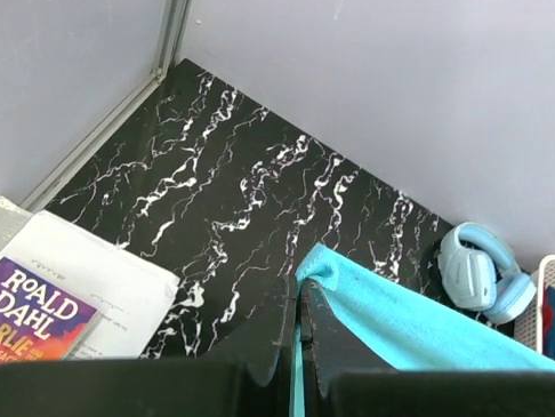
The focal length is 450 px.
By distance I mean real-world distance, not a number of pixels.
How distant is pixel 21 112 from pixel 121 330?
0.285 metres

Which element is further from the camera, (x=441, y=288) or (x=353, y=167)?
(x=353, y=167)

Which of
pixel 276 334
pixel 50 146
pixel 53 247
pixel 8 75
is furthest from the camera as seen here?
pixel 50 146

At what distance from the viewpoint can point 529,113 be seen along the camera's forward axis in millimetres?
685

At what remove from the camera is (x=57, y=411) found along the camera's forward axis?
32 millimetres

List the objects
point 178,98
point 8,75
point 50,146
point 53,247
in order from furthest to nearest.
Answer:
point 178,98, point 50,146, point 53,247, point 8,75

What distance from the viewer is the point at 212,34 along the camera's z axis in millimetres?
808

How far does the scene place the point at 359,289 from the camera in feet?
0.458

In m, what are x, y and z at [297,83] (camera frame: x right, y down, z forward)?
(0.037, -0.223, 0.814)

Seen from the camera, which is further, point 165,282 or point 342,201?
point 342,201

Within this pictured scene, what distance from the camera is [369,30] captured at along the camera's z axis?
2.267ft

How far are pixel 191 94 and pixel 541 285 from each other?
0.736 metres

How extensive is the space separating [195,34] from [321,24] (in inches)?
9.46

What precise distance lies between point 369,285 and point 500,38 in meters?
0.625

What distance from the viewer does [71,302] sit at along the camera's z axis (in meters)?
0.533

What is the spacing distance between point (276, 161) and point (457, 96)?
326mm

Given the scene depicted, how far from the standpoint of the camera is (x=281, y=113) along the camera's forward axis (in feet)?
2.874

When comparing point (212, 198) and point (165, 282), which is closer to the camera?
point (165, 282)

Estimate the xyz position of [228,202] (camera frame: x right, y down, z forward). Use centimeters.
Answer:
(-7.8, -0.8, 73.6)

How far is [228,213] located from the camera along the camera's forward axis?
726mm

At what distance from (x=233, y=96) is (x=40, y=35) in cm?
40.6

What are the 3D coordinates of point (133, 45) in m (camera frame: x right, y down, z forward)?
(-0.221, -0.251, 0.715)

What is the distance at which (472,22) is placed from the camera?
62.5 cm
